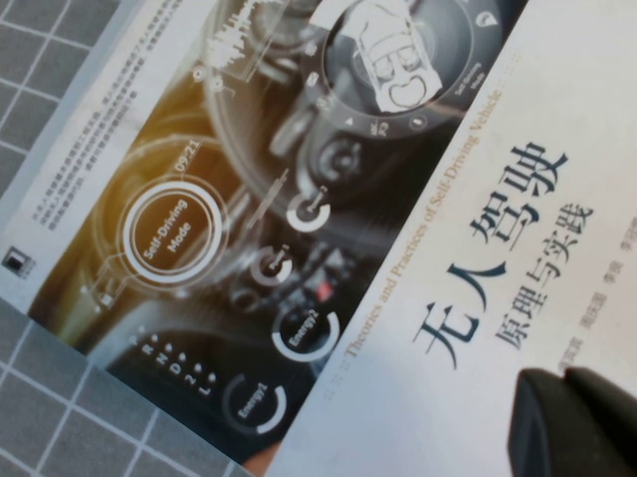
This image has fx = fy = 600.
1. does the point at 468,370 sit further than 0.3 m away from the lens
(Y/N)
N
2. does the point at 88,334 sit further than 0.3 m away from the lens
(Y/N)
N
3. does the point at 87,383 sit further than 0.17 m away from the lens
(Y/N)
Y
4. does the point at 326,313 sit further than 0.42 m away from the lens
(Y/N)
N
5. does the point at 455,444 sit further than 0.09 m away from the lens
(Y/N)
Y
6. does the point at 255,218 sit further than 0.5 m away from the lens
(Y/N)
N
